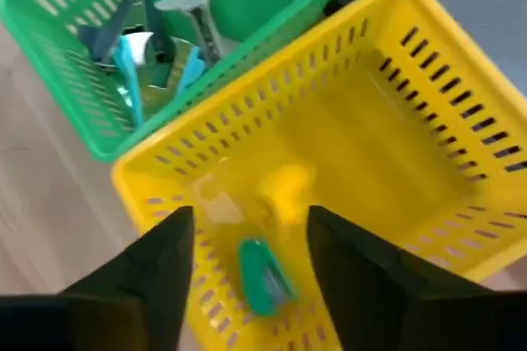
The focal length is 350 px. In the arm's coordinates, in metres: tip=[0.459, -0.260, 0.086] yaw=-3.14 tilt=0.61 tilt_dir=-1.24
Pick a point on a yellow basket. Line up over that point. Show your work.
Yellow basket: pixel (355, 151)
Spot straight below the gripper: (275, 226)
Error right in the picture ≈ 0.044 m
Error up in the picture ≈ 0.040 m
Picture right, in the arm's axes = (cos(yaw), sin(yaw)) = (cos(-3.14), sin(-3.14)) = (-1.000, -0.002)
Picture up, in the arm's axes = (-sin(yaw), cos(yaw)) = (0.002, -1.000)
Move = error right · picture right + error up · picture up = 0.044 · (-1.000, -0.002) + 0.040 · (0.002, -1.000) = (-0.044, -0.040) m
Goal = tip + move = (0.459, -0.260) + (-0.044, -0.040) = (0.415, -0.300) m
Distance to move = √((-0.044)² + (-0.040)²) = 0.059 m
Lined up to begin with (within 0.02 m)? 0.059 ≥ 0.02, so no
